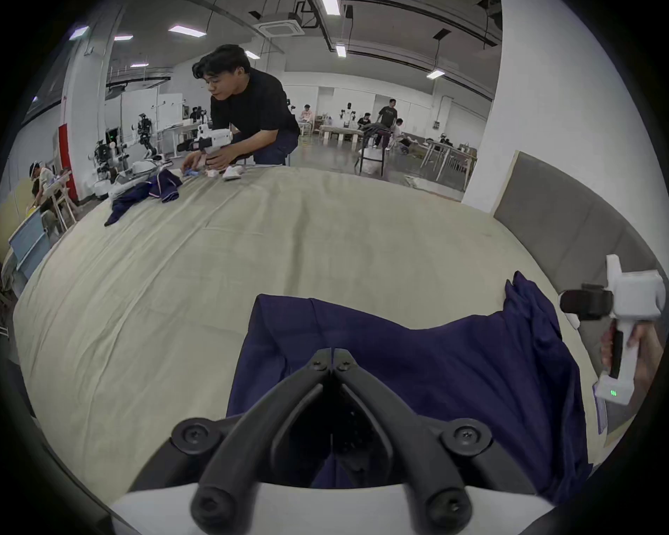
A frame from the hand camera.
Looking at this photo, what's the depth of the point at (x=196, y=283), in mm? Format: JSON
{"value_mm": 261}
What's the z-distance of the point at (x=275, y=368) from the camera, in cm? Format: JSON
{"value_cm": 18.1}
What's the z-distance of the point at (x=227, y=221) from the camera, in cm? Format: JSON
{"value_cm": 39.6}
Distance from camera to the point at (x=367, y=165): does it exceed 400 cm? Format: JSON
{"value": false}
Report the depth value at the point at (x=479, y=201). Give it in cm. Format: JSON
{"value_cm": 104.5}
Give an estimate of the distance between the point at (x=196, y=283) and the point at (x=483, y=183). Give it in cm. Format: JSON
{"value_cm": 150.7}
